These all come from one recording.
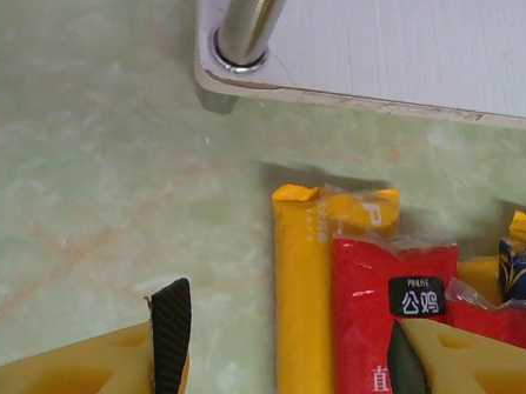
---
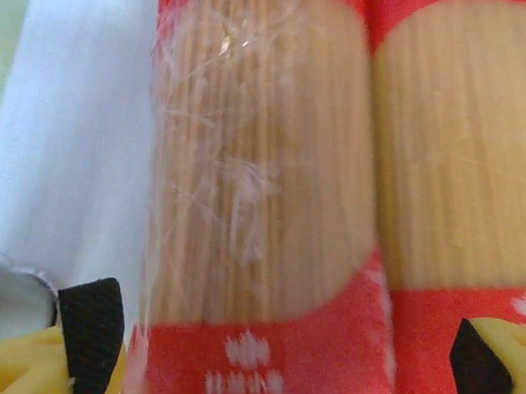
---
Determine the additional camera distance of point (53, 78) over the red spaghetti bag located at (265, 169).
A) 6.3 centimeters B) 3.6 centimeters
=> B)
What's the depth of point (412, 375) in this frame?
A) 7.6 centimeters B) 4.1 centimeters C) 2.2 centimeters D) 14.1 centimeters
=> D)
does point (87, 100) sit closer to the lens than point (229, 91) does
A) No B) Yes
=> A)
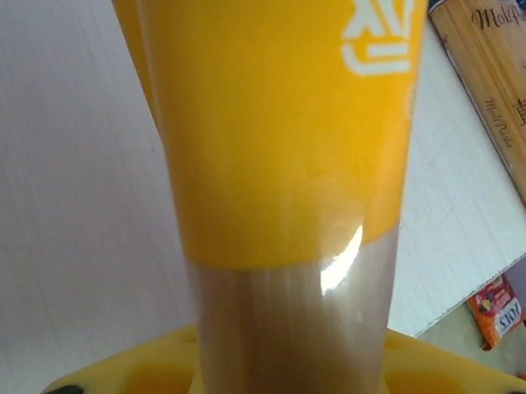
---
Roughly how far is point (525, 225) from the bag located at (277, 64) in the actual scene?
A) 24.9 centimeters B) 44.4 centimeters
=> A)
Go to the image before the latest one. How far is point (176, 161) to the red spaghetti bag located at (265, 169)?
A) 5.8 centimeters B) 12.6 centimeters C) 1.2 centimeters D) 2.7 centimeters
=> D)
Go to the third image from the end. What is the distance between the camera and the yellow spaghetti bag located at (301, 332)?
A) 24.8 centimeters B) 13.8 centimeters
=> A)
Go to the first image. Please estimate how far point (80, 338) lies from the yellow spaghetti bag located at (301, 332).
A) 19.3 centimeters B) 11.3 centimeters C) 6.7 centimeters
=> B)
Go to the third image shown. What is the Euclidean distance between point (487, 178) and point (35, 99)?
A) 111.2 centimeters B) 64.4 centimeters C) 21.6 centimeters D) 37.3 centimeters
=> C)
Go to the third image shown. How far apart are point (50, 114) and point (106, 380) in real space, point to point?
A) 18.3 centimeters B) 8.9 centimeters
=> B)
